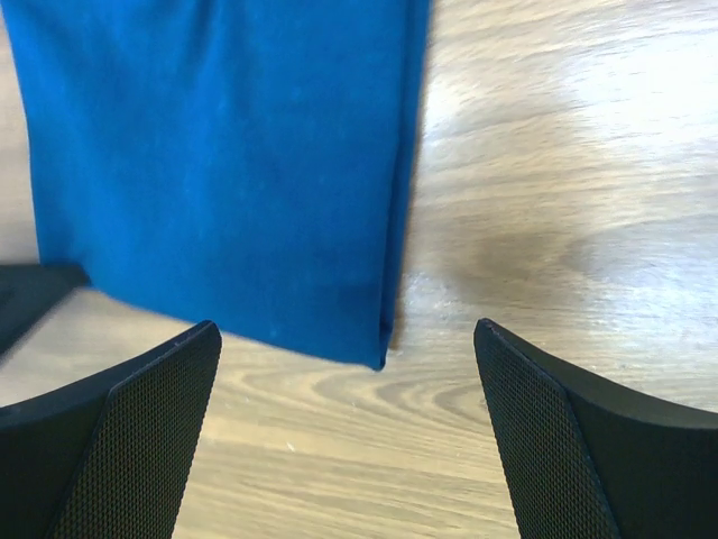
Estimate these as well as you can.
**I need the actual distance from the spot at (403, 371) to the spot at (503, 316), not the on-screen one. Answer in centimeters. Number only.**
5.5

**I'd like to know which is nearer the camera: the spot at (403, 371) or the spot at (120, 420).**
spot at (120, 420)

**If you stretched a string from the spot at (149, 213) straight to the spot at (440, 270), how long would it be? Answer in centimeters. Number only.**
14.3

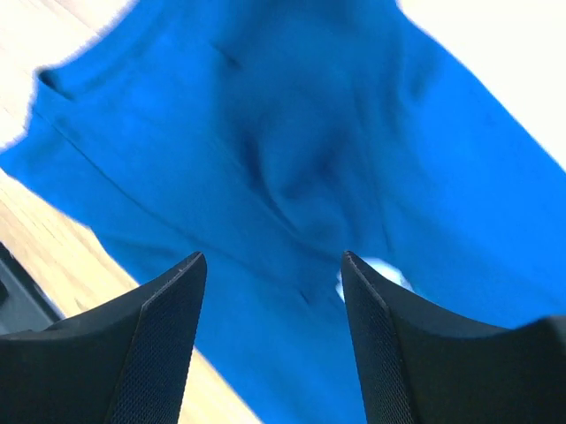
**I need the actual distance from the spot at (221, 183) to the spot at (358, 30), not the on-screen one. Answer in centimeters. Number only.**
11.9

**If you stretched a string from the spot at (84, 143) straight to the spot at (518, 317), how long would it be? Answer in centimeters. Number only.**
28.6

